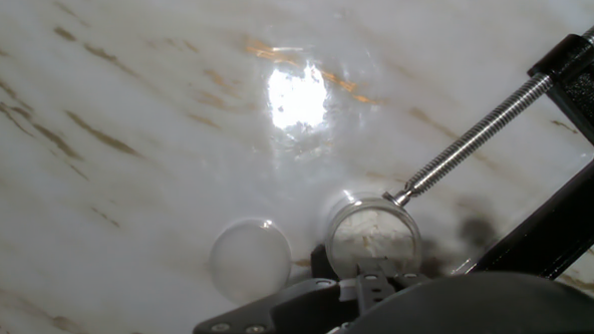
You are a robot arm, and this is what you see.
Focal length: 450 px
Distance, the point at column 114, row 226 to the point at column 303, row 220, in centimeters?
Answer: That's roughly 15.9 cm.
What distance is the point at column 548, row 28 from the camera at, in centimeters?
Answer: Somewhere near 36.8 cm.
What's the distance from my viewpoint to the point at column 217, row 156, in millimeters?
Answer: It's roughly 380 mm from the lens.
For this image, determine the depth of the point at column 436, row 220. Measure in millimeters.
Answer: Approximately 374 mm.
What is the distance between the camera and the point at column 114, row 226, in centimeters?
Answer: Roughly 38.4 cm from the viewpoint.
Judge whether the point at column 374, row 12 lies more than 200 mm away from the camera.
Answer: yes
